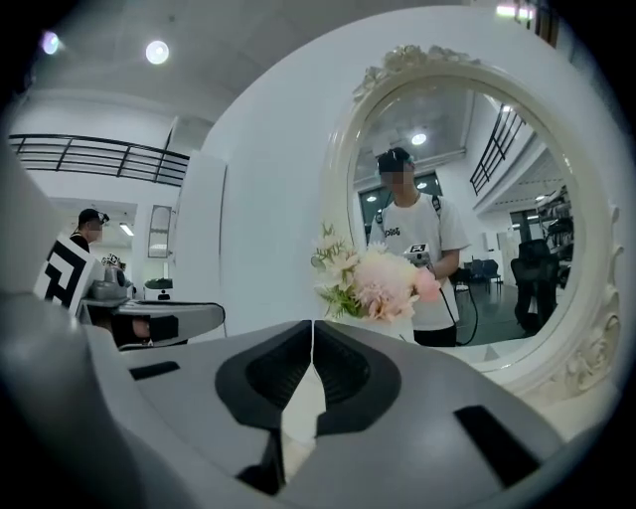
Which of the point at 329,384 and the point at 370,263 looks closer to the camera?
the point at 329,384

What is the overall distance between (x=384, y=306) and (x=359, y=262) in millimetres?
50

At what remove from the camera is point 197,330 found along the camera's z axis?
110 millimetres

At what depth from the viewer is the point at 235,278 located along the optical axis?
2.109 feet

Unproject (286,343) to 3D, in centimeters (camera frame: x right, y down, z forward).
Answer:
(-1.7, 5.3, 7.6)

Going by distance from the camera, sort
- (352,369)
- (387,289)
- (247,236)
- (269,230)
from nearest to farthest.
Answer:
(352,369)
(387,289)
(269,230)
(247,236)

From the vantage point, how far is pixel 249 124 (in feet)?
2.227

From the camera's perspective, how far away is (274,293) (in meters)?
0.454

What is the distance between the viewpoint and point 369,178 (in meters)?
0.278

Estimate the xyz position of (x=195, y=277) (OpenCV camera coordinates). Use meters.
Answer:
(-0.640, 0.142, 0.658)

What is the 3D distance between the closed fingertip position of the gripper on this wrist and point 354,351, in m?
0.048

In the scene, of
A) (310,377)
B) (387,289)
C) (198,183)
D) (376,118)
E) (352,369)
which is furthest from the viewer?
(198,183)

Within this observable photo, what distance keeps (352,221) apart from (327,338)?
23.5 cm

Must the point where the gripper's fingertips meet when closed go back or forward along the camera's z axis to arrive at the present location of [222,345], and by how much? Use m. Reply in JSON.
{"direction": "back", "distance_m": 0.044}

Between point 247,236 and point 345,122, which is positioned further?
point 247,236

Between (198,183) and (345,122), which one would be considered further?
(198,183)

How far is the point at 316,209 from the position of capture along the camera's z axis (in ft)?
1.135

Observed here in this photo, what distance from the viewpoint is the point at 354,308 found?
157 millimetres

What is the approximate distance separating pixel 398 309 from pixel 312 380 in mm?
327

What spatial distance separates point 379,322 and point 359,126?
354 millimetres

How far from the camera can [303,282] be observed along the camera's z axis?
1.235 feet

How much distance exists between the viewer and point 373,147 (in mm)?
269

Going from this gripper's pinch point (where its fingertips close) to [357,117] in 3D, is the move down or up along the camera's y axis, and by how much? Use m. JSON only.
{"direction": "up", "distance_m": 0.329}

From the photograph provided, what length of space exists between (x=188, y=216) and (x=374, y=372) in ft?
3.147

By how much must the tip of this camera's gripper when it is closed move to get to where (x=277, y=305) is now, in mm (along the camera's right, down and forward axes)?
(-115, 118, 339)

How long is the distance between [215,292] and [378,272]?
890 mm

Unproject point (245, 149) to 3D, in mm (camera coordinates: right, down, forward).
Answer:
(-373, -533, 659)
